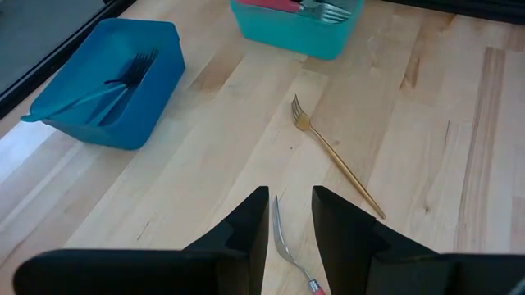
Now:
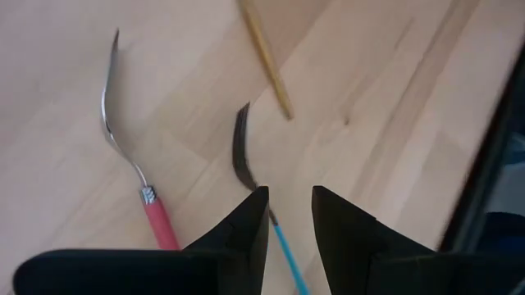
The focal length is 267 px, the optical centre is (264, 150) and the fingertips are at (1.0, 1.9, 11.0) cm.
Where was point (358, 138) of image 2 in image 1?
[441, 219]
